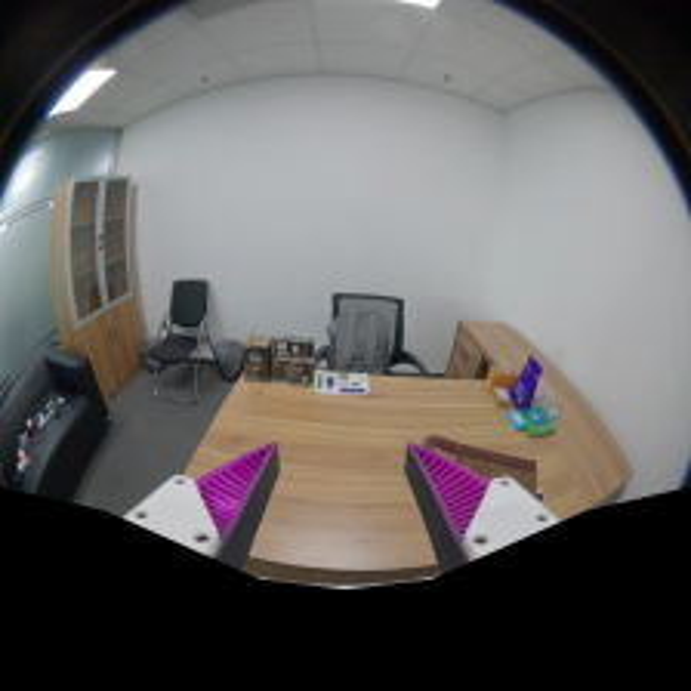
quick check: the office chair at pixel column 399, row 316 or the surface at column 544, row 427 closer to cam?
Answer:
The surface at column 544, row 427 is the nearer one.
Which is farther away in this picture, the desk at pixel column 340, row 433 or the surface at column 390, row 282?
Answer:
The surface at column 390, row 282 is further away.
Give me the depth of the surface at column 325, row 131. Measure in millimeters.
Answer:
The camera is 1435 mm from the surface at column 325, row 131.
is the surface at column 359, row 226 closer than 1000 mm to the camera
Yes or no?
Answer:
no
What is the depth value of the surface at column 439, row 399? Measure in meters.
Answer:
The camera is 0.92 m from the surface at column 439, row 399.
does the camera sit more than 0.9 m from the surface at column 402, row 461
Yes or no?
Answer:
no
